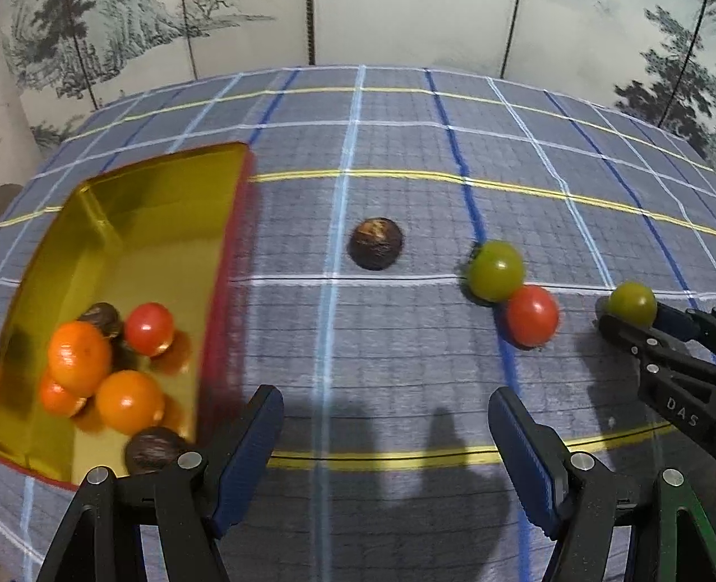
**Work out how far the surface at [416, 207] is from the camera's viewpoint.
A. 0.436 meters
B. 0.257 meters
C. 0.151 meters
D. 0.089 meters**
B. 0.257 meters

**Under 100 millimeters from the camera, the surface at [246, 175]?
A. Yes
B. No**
B. No

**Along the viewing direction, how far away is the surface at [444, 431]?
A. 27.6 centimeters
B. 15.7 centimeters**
B. 15.7 centimeters

